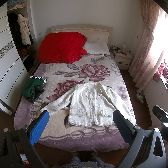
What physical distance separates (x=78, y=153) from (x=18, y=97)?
6.391 feet

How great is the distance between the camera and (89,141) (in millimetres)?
604

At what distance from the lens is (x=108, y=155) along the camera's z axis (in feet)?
3.222

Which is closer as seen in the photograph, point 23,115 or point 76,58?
point 23,115

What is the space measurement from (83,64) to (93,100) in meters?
0.693

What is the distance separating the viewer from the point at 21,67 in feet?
5.371

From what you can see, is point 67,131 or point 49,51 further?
point 49,51

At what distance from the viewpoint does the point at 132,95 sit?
1.951 m

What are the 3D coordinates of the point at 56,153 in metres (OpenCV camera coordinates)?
(-0.501, 1.274, 0.977)

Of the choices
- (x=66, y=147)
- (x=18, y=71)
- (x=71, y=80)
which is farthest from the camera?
(x=18, y=71)

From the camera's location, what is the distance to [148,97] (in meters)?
1.676

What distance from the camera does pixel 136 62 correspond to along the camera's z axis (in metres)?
1.999

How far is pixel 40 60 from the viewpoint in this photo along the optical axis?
1.345 m

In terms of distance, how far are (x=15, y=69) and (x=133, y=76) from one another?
3477 mm

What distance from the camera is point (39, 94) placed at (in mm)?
890

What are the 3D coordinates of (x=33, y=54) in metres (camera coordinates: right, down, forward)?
(-1.824, -1.120, 2.377)

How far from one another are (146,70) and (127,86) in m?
0.793

